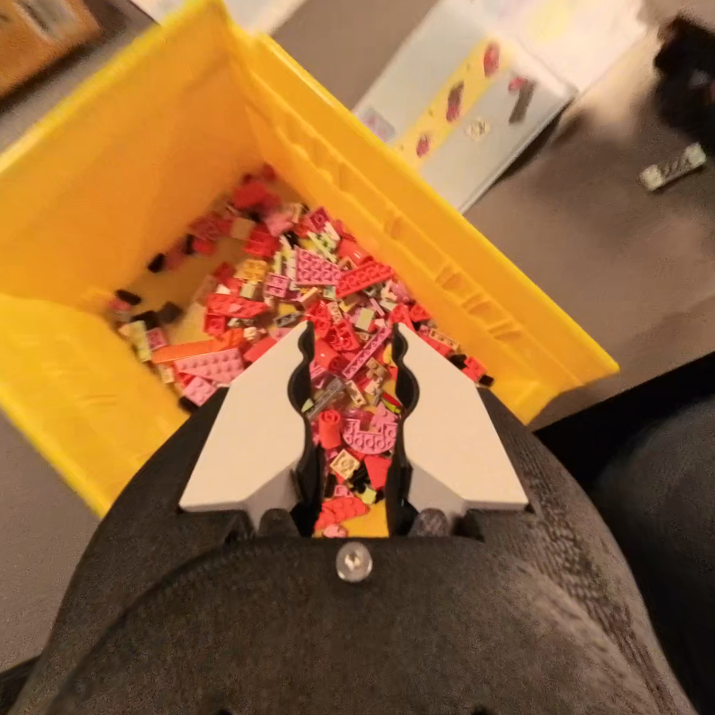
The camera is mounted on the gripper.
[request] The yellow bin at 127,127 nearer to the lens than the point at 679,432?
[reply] yes
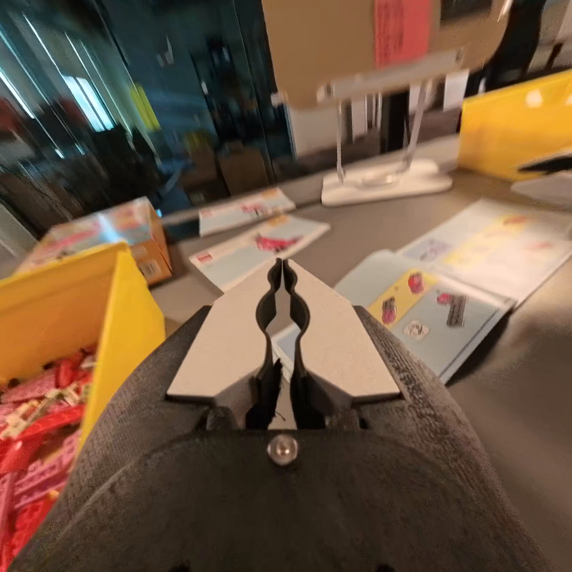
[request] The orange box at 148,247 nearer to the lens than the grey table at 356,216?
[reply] yes
